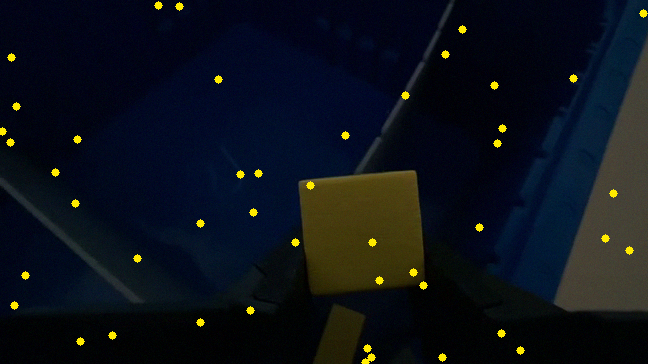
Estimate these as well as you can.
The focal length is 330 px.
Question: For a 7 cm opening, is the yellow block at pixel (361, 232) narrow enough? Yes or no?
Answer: Yes.

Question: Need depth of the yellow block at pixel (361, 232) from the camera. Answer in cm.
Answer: Approx. 8.6 cm.

